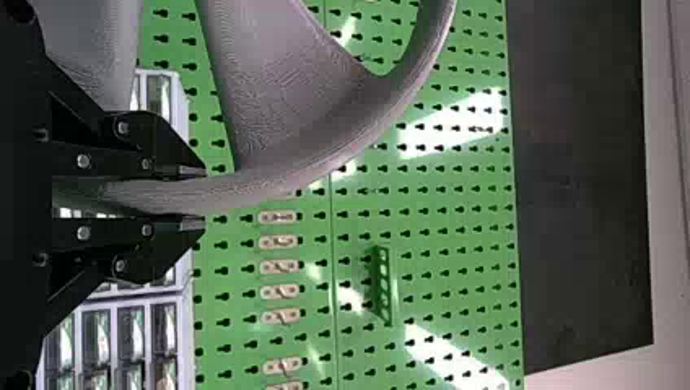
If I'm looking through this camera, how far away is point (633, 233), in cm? 110.8 centimetres
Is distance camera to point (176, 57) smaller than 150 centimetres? Yep
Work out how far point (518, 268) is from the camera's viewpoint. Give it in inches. 34.6 inches
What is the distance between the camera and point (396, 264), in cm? 71.0 centimetres
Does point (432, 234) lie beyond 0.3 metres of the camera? Yep
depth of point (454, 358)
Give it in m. 0.813 metres
